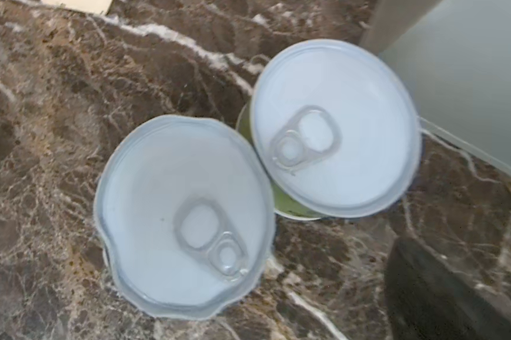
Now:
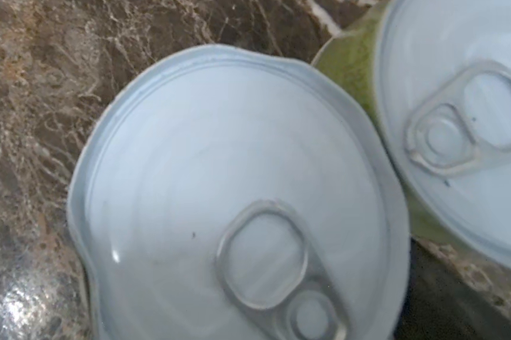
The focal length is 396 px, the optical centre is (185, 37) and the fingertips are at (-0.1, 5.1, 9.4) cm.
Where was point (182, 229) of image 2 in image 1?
[155, 217]
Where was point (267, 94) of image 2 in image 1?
[196, 138]
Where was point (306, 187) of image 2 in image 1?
[220, 186]
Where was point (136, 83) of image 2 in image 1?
[125, 141]
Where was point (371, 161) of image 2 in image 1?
[252, 167]
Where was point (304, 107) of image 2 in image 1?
[217, 143]
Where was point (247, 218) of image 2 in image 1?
[190, 206]
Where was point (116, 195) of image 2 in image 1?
[119, 204]
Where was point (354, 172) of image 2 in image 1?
[245, 174]
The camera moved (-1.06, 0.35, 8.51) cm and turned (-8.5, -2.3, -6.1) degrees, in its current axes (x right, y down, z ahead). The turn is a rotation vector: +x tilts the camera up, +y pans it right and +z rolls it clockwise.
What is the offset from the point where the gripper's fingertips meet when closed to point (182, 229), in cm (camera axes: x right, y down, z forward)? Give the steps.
Match in image 1: (155, 217)
Lens distortion: small, but non-square pixels can throw off triangulation
Estimated depth ≈ 8.7 cm
Right of the camera ≈ -0.1 cm
Down from the camera ≈ 4.0 cm
From the fingertips = (right, down, depth) - fingertips = (-0.1, 4.0, 8.7) - (-0.1, 5.1, 9.4) = (0.0, -1.1, -0.7) cm
Would closing now pinch that exact spot? maybe
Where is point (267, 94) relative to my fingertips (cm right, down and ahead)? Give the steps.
Match in image 1: (196, 138)
Lens distortion: small
With the camera's turn undone = (196, 138) rotated by (8.5, 2.3, 6.1) degrees = (204, 79)
Shift in x = 204 - 267 = -63 px
Pixels from centre = 204 - 185 = 19 px
Depth = (focal length × move right - pixels from centre × move ahead) / shift = (396 × (-1.06) - 19 × 8.51) / (-63) = (-419.76 - 161.69) / (-63) = -581.45 / (-63) = 9.2 cm
Right of the camera = (x - centre x) × depth / focal length = (267 - 185) × 9.2 / 396 = 1.9 cm
Down from the camera = (y - centre y) × depth / focal length = (94 - 37) × 9.2 / 396 = 1.3 cm
From the fingertips = (right, down, depth) - fingertips = (1.9, 1.3, 9.2) - (-0.1, 5.1, 9.4) = (2.0, -3.8, -0.2) cm
Would closing now pinch that exact spot? no
